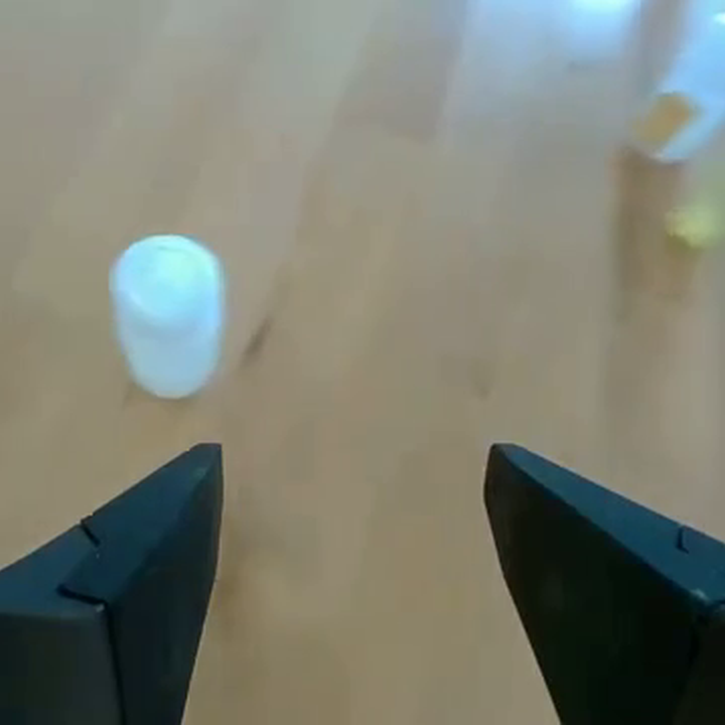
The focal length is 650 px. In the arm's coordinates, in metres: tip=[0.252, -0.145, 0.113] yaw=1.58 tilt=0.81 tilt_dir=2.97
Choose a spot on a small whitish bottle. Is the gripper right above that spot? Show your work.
Small whitish bottle: pixel (168, 272)
Spot straight below the gripper: (256, 580)
Error right in the image ≈ -0.036 m
Error up in the image ≈ 0.074 m
Image right, in the arm's axes = (cos(yaw), sin(yaw)) = (cos(1.58), sin(1.58)) = (-0.009, 1.000)
Image up, in the arm's axes = (-sin(yaw), cos(yaw)) = (-1.000, -0.009)
Move = error right × image right + error up × image up = -0.036 × (-0.009, 1.000) + 0.074 × (-1.000, -0.009) = (-0.074, -0.037) m
Target = tip + move = (0.252, -0.145) + (-0.074, -0.037) = (0.178, -0.182) m
Distance to move = √((-0.074)² + (-0.037)²) = 0.083 m
Lined up (within 0.02 m)? 0.083 ≥ 0.02, so no
